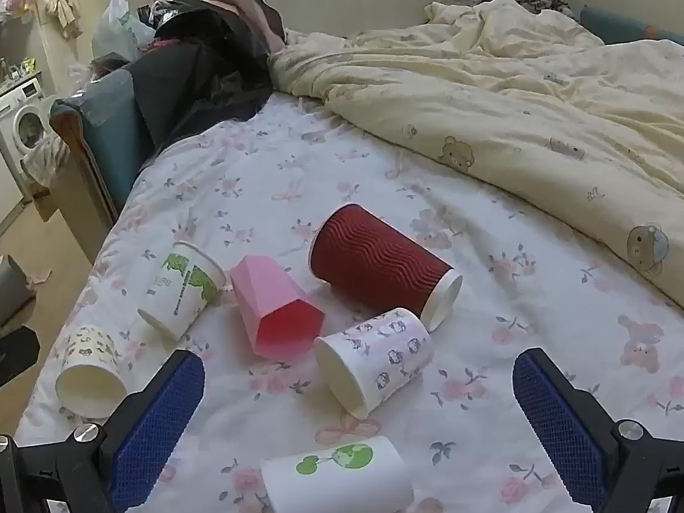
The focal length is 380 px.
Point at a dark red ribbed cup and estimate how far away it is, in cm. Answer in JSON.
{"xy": [375, 258], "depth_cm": 32.2}
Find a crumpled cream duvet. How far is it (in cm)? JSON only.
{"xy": [618, 116], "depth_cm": 49.9}
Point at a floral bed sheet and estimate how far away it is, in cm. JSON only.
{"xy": [496, 389], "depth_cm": 27.1}
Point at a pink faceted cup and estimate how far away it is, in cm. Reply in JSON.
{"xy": [275, 307], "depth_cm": 28.5}
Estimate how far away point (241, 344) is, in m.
0.33
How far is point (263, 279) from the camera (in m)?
0.32
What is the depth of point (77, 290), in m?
1.09
